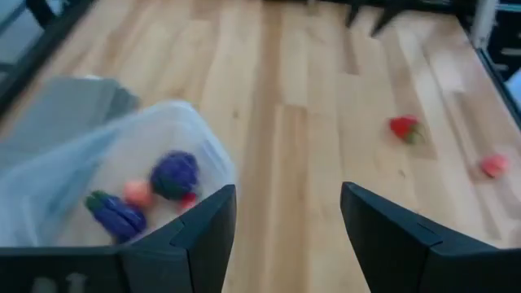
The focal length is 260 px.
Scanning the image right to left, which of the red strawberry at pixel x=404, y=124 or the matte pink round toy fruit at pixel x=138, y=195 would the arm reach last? the matte pink round toy fruit
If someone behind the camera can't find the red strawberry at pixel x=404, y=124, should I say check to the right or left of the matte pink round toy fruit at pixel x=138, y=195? right
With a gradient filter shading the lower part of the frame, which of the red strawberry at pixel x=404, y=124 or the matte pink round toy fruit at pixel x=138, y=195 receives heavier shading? the matte pink round toy fruit
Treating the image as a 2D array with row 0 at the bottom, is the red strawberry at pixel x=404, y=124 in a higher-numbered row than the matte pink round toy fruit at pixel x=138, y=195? yes
